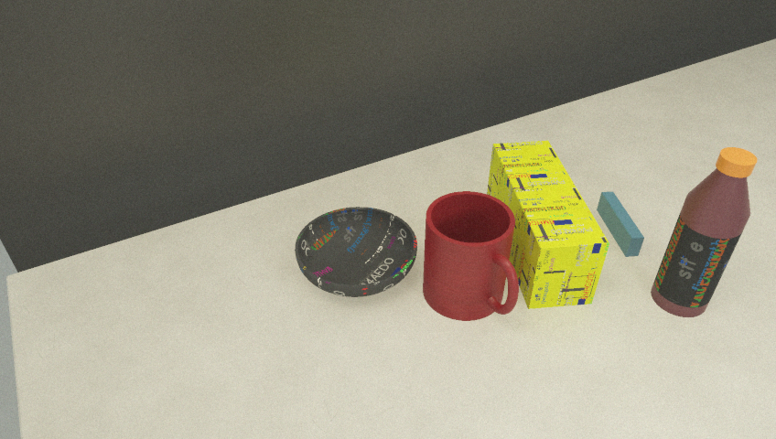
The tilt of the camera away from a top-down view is 51 deg.
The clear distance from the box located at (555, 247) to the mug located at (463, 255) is 0.02 m.
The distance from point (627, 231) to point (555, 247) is 0.15 m.
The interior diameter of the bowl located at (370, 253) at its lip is 0.13 m.
